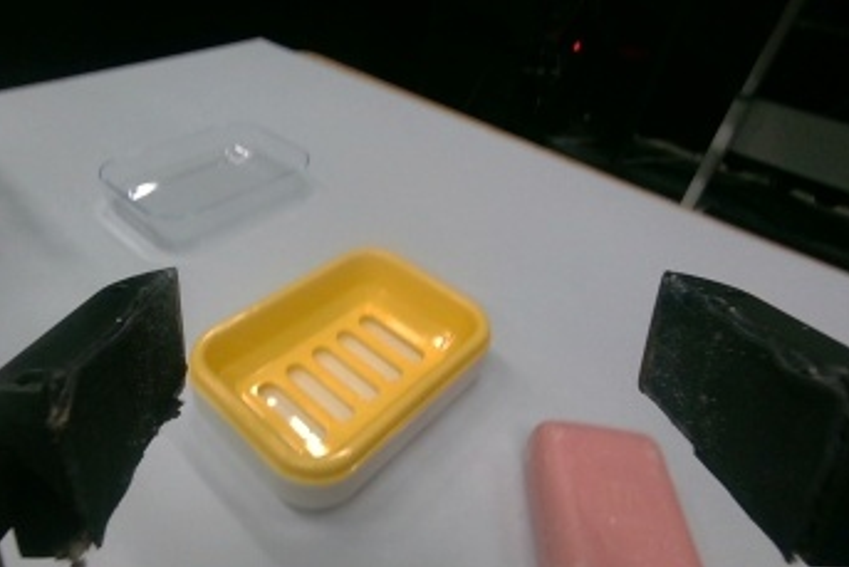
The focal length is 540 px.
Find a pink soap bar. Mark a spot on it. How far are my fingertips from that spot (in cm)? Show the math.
Where the fingertips would meet: pixel (400, 303), depth ≈ 11.2 cm
Pink soap bar: pixel (605, 503), depth ≈ 20.3 cm
Forward = object depth - fingertip depth = 20.3 - 11.2 = 9.1 cm
Right of the fingertips ≈ 8.5 cm
Down from the fingertips ≈ 8.2 cm
Straight-line distance = sqrt(forward^2 + right^2 + down^2) = sqrt(9.1^2 + 8.5^2 + 8.2^2) = 14.9 cm
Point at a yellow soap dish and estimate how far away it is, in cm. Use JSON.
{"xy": [327, 372], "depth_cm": 26.8}
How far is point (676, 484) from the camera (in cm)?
24.5
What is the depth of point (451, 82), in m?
1.863
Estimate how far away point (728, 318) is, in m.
0.074
